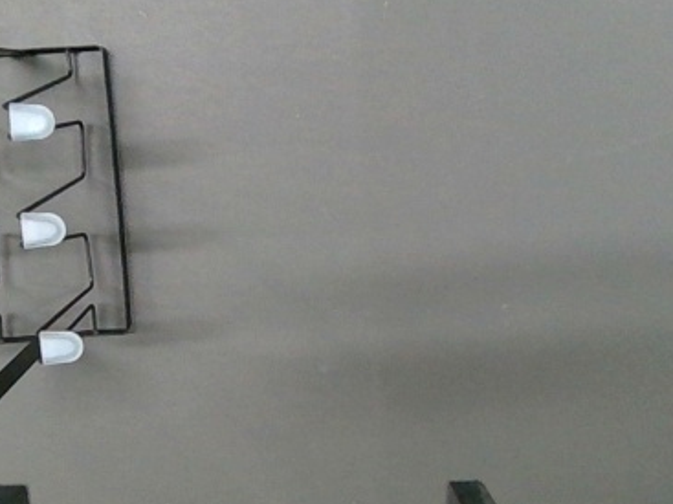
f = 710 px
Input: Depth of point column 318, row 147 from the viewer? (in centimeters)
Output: 55.6 cm
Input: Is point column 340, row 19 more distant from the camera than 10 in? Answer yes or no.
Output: Yes
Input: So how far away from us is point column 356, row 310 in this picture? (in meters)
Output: 0.586 m
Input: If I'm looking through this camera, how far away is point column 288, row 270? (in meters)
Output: 0.575 m
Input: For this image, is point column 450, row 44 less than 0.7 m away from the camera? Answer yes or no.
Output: Yes
